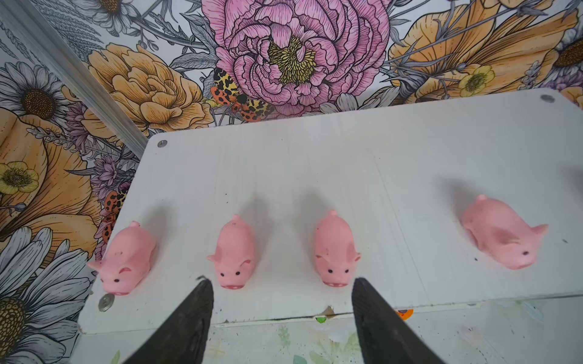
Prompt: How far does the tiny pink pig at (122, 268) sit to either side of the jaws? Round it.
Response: Left 5 inches

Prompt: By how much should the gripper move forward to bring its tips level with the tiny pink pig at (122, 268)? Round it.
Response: Around 2 inches

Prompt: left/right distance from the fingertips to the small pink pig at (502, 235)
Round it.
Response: Right 6 inches

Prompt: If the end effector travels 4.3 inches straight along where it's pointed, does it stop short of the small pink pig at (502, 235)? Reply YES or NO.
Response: NO

